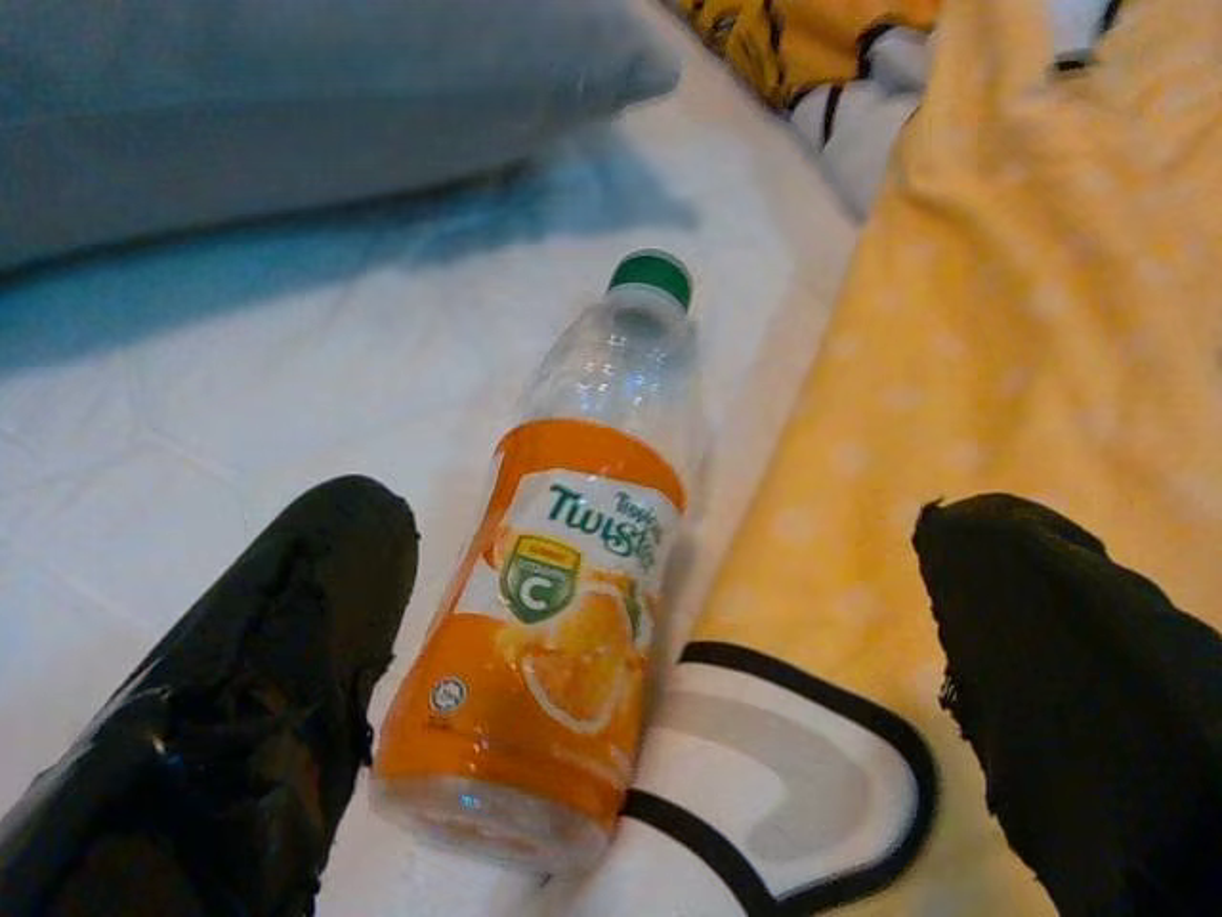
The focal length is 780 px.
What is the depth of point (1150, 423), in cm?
18.7
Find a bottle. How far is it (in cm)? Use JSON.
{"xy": [510, 730], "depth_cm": 15.7}
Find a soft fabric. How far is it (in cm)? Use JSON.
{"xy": [1083, 686], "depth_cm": 7.1}
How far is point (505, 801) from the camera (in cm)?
15.5
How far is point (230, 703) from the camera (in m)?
0.06
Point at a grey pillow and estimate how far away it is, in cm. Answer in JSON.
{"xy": [159, 115], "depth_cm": 21.7}
